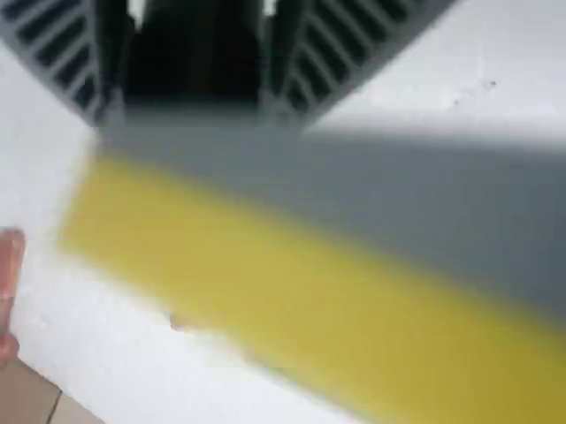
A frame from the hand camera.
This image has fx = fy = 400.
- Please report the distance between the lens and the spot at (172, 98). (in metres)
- Roughly 0.081 metres
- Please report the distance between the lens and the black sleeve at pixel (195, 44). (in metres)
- Roughly 0.083 metres
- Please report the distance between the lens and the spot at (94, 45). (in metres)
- Roughly 0.074 metres
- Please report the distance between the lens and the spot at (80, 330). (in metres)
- Roughly 0.285 metres
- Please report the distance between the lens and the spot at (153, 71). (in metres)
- Roughly 0.085 metres
